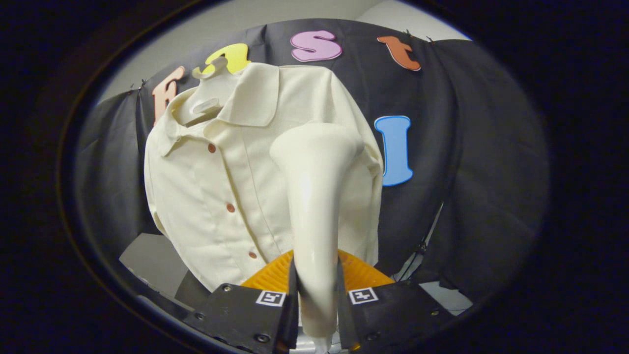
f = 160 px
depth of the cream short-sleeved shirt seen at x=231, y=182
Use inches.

7.7 inches

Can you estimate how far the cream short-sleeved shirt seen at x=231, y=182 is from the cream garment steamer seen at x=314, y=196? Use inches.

5.7 inches

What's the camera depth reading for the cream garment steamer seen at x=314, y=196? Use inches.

4.3 inches

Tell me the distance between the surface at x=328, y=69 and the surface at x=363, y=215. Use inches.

10.5 inches

